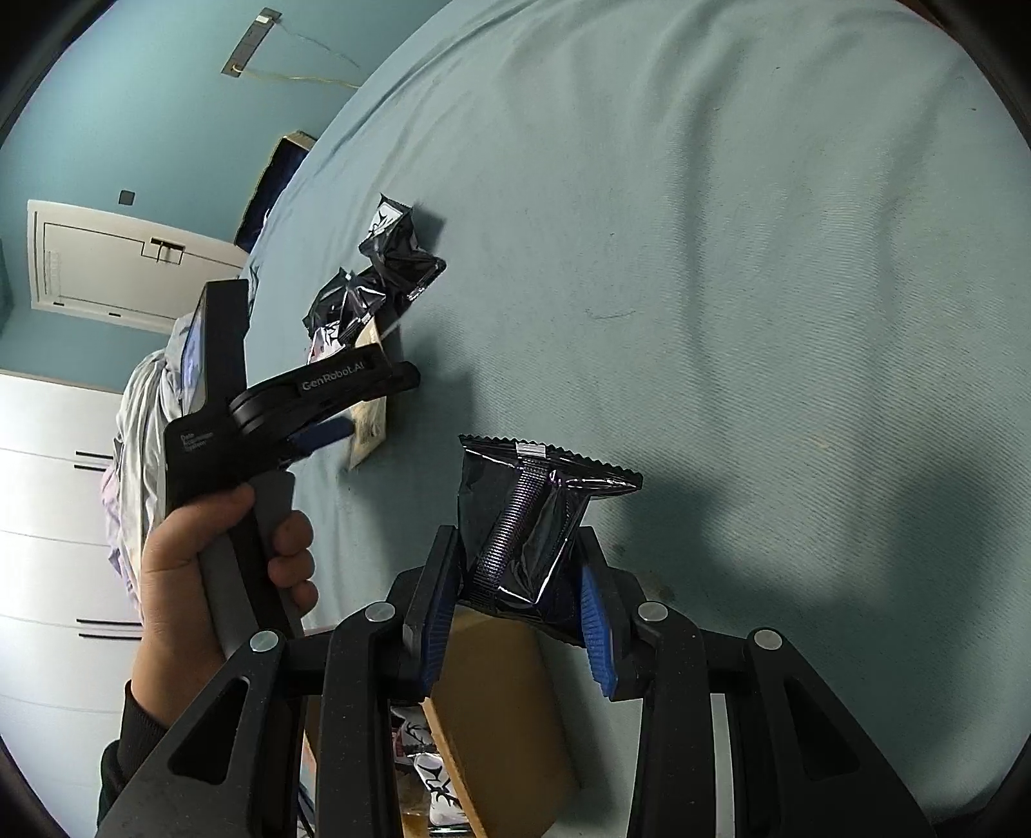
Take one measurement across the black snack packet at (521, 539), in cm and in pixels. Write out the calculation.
True size ≈ 4.9 cm
Endpoints: (495, 613), (555, 447)
Size in pixels = √((555 − 495)² + (613 − 447)²) = 177 px
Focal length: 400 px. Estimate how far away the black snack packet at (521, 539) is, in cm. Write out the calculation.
Depth = focal length × true size / size in pixels = 400 × 4.9 / 177 = 11.1 cm
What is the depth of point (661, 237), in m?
0.156
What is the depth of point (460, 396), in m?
0.228
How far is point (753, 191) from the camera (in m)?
0.128
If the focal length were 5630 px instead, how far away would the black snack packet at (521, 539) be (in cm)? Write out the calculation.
Depth = focal length × true size / size in pixels = 5630 × 4.9 / 177 = 155.9 cm
